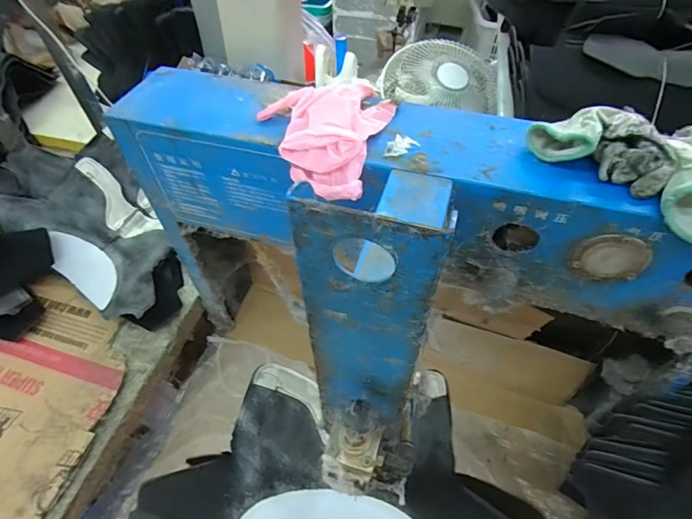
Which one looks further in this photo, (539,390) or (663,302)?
(539,390)

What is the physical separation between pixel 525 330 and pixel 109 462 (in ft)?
2.002

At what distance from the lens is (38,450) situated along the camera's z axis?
0.549m

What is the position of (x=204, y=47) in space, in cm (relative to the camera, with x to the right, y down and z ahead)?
(-34.2, -51.2, 98.1)

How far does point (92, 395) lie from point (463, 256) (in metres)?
0.556

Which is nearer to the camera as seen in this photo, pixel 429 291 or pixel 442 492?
pixel 429 291

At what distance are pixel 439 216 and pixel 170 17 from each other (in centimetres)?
90.5

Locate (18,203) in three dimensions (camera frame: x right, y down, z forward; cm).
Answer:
(-57.2, -9.8, 71.1)

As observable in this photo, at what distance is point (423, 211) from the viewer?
12.95 inches

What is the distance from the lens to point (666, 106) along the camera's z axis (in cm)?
52.7

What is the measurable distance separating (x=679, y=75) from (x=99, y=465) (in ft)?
3.009

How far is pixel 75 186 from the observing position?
2.319 feet

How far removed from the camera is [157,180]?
0.473 meters

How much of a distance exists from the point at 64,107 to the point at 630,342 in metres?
1.324

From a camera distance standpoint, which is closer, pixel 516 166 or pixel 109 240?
pixel 516 166

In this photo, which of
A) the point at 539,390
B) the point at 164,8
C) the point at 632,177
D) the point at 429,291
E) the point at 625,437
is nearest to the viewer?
the point at 429,291

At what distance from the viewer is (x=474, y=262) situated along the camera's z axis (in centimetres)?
41.1

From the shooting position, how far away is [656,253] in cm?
34.5

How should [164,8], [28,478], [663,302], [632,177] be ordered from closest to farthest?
[632,177] → [663,302] → [28,478] → [164,8]

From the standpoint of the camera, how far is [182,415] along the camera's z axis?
667mm

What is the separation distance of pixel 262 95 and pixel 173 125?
0.329ft

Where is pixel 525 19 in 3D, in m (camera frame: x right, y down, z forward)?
(0.254, -0.340, 0.576)

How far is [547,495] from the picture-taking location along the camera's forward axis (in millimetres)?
581
